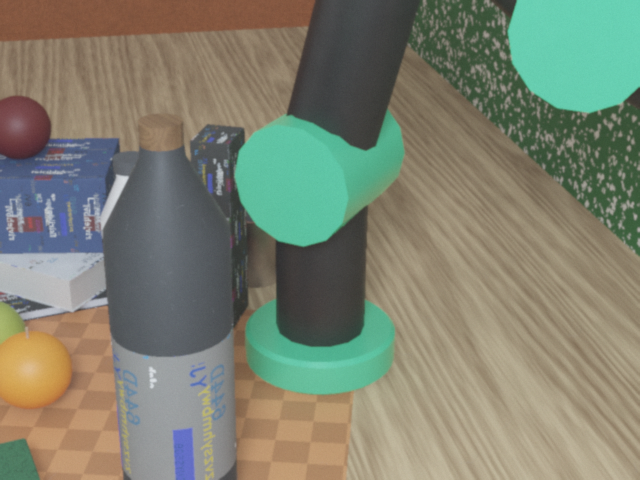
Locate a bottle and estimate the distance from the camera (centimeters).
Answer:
(171, 315), 74.2 centimeters

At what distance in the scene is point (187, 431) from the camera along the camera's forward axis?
78.4 centimetres

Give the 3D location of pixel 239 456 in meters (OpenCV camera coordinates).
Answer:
(-0.067, 0.179, 0.909)

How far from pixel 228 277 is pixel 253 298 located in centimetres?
39.1

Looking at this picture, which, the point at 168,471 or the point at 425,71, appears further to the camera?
the point at 425,71

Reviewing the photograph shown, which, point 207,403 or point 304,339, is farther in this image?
point 304,339

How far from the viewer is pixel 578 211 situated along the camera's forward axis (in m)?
1.37

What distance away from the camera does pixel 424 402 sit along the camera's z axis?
38.74 inches

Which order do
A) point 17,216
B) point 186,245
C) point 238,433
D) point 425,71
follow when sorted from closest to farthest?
point 186,245
point 238,433
point 17,216
point 425,71

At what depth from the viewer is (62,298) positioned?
110.6 cm

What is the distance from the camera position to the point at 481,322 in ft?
3.66

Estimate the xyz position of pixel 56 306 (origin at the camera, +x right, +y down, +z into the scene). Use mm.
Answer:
(-267, 67, 1112)

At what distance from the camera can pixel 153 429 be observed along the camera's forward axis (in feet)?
2.57

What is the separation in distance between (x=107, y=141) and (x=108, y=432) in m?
0.39

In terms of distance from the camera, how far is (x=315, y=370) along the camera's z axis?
38.44 inches

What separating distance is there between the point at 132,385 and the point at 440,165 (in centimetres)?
81.4

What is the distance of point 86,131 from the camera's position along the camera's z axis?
1.61m

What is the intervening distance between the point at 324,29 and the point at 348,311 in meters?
0.26
